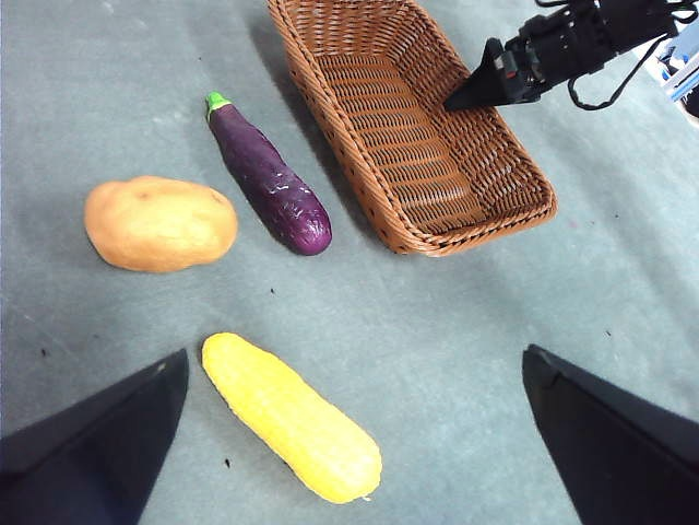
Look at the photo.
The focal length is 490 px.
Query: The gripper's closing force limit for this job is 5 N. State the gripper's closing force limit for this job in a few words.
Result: 5 N
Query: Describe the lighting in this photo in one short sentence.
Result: The scene is brightly and fairly evenly lit, with soft shadows.
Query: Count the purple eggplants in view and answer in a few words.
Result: One eggplant
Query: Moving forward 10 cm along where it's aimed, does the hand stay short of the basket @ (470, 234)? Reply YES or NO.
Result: YES.
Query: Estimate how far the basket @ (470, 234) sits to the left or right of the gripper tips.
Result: Right 8.7 cm.
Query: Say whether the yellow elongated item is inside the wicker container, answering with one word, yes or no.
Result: No
